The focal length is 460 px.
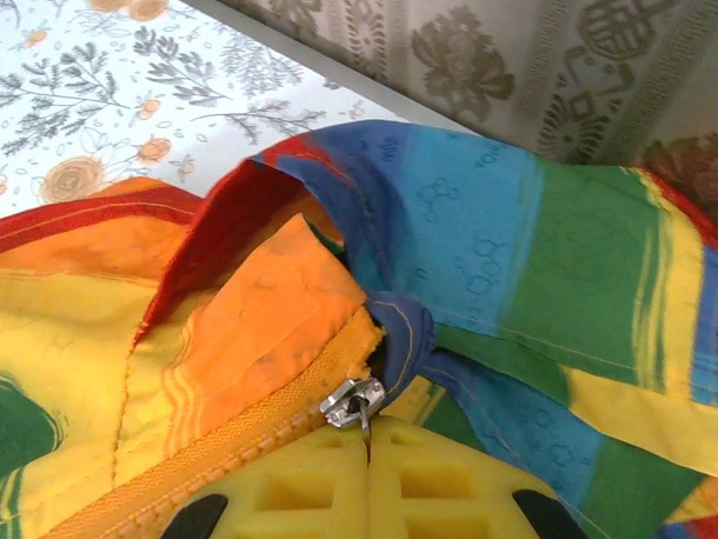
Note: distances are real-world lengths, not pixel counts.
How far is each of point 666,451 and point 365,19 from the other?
270mm

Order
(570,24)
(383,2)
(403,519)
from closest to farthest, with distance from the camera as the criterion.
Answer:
(403,519), (570,24), (383,2)

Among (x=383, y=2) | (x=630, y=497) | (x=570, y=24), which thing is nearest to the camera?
(x=630, y=497)

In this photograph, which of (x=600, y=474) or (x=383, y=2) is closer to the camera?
(x=600, y=474)

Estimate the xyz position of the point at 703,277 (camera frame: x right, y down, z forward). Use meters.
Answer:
(0.129, 0.003, 0.169)

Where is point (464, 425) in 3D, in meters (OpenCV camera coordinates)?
(0.039, 0.058, 0.172)

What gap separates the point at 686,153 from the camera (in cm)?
20.5

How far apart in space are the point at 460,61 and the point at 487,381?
17.7 centimetres

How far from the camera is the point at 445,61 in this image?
26.2cm

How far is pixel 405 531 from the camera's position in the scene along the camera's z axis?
0.181ft

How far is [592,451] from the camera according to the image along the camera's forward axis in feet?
0.540

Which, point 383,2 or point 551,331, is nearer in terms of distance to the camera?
point 551,331

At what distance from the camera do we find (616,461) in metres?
0.163

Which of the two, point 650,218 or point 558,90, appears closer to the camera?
point 650,218

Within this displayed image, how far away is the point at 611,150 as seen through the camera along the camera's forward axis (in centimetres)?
23.1

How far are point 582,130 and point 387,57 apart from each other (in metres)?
0.130

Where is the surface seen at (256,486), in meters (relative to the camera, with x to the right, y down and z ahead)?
(-0.015, 0.031, 0.065)

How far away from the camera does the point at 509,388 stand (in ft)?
0.579

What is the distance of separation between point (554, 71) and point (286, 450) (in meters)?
0.218

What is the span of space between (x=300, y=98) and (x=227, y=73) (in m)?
0.060

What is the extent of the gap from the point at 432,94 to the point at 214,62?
0.500 ft

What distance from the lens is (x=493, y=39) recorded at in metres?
0.228

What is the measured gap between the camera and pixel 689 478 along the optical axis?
0.157 meters
